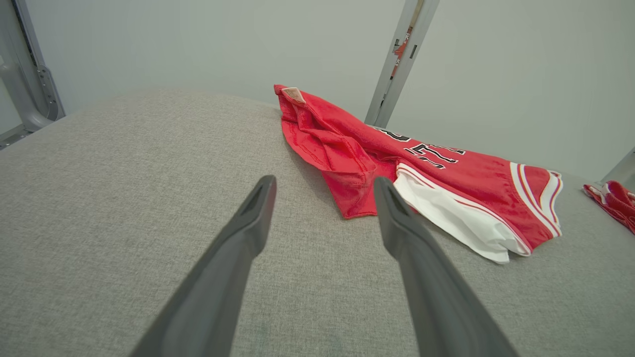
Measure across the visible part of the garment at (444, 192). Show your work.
True size: about 33.6 cm
Opposite edges: (288, 142), (560, 230)
Size in the image = sqrt((560 - 288)^2 + (230 - 142)^2) = 286 px
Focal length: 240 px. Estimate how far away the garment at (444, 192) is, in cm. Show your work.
Distance = focal length * true size / size in the image = 240 * 33.6 / 286 = 28.2 cm
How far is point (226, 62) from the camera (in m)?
0.669
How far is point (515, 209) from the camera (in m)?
0.279
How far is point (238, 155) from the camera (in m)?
0.282
